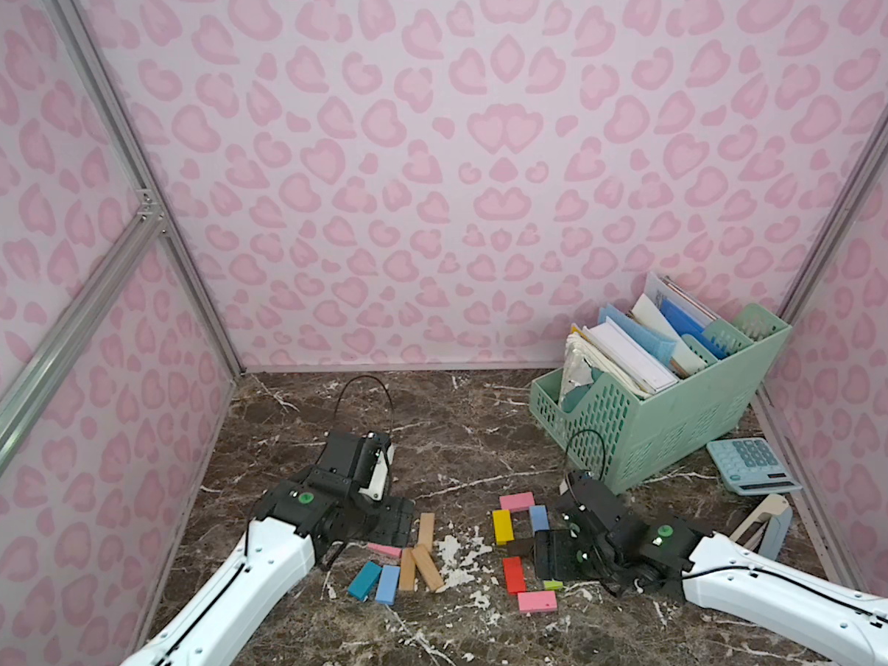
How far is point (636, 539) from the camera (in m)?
0.628
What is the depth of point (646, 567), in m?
0.572
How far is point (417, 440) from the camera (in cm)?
111.3
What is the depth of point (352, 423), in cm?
114.5
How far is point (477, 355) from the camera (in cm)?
126.3
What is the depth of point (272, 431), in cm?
113.7
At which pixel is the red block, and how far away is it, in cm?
(514, 569), 92.4 cm
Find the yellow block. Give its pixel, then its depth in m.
(504, 533), 0.966 m
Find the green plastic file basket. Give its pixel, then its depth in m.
(630, 440), 0.876 m
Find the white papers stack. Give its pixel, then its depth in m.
(593, 347), 0.897 m
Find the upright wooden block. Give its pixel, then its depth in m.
(427, 518), 0.986 m
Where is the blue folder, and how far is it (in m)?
(682, 320), 0.998 m
